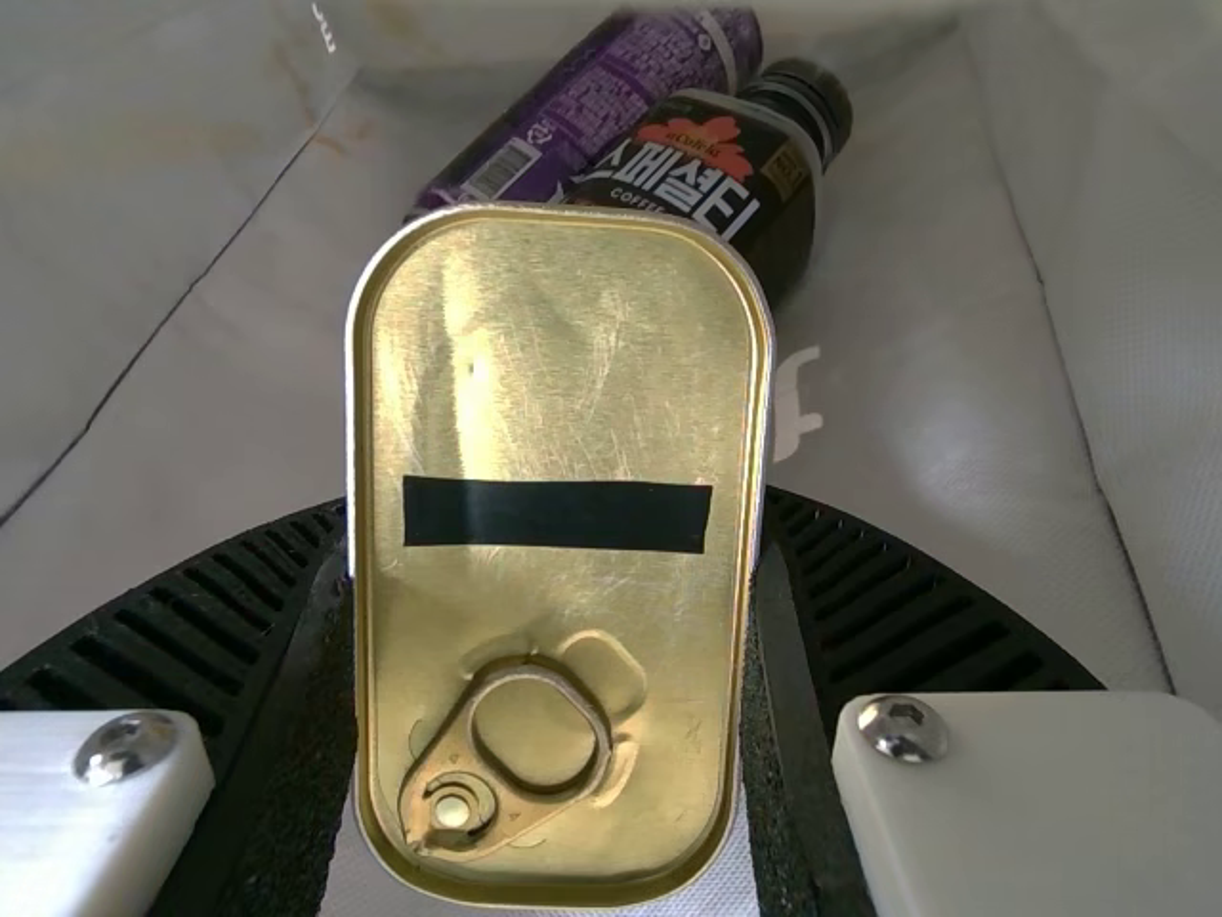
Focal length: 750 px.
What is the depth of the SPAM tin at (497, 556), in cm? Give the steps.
True span ≈ 5.3 cm
Opposite edges: (348, 556), (755, 556)
Span in pixels = 755 - 348 = 407 px
Depth = focal length · true span / span in pixels = 750 · 5.3 / 407 = 9.8 cm
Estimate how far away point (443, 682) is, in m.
0.099
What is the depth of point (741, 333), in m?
0.096
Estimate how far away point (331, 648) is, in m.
0.088
